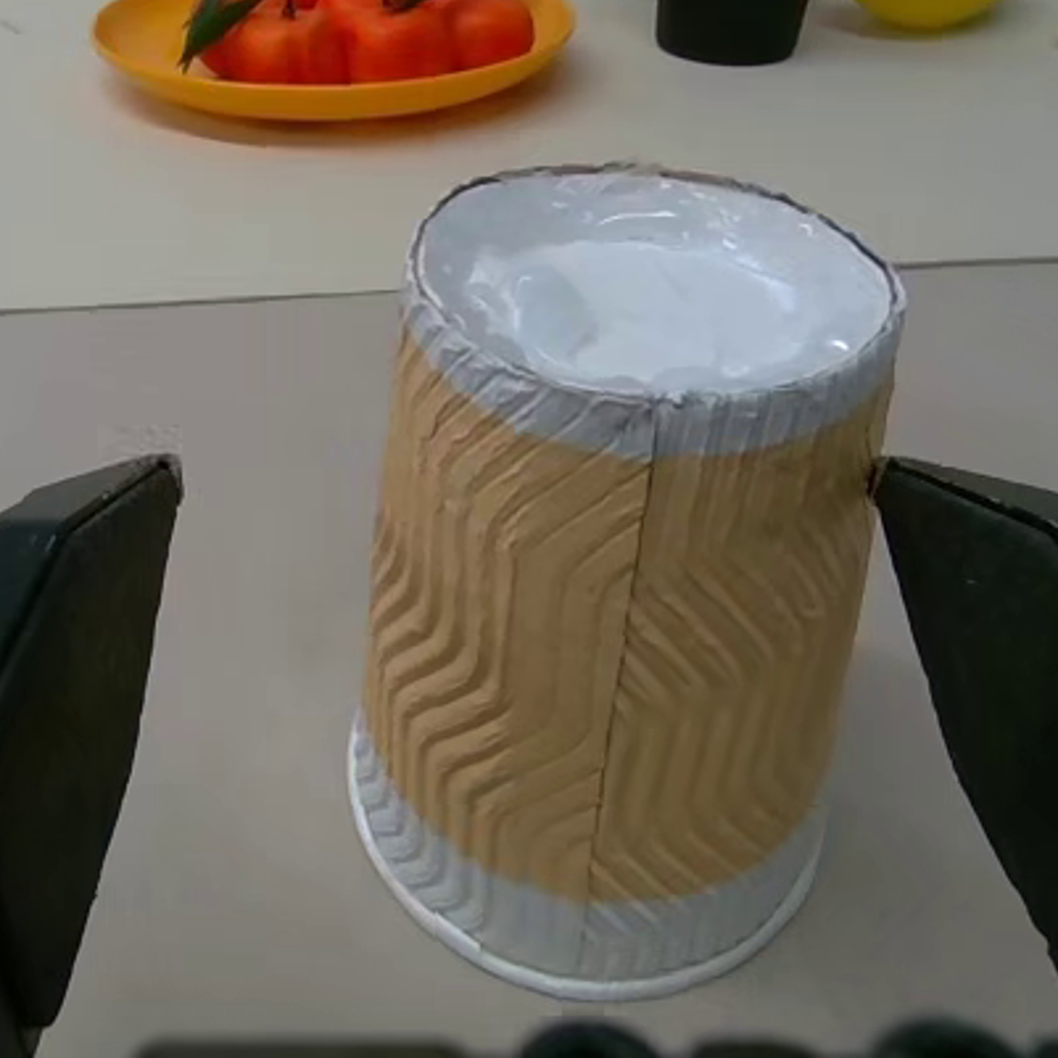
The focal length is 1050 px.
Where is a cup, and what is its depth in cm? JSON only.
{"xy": [621, 587], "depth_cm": 10.4}
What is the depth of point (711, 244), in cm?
12.3
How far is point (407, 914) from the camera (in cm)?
13.0
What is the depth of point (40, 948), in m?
0.068
